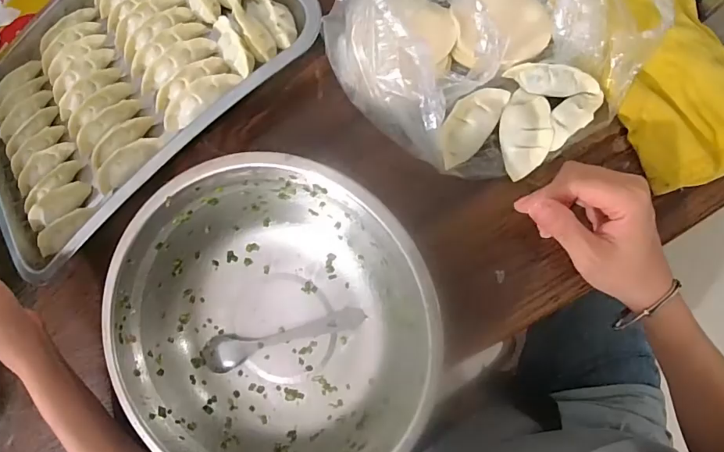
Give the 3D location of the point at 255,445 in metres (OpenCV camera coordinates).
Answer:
(-0.085, 0.162, 0.329)

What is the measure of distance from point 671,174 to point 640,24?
0.123 meters

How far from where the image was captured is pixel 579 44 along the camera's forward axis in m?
0.326

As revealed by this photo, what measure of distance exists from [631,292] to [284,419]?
0.903ft

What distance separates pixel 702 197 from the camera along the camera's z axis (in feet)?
1.074

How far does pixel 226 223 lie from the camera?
1.147 ft

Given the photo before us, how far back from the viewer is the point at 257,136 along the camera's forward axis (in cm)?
38.0

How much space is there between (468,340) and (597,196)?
165mm

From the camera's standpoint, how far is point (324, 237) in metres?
0.361

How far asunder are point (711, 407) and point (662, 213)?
16.5 cm

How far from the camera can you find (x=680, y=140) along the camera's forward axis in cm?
31.8

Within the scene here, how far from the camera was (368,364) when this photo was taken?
0.348m

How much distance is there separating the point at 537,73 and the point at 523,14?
2.41 inches

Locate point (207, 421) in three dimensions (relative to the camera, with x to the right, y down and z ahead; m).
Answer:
(-0.123, 0.146, 0.332)

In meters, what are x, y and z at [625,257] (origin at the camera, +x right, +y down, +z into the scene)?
(0.172, 0.021, 0.282)

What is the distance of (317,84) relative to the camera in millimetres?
376

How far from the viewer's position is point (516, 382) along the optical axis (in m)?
0.478
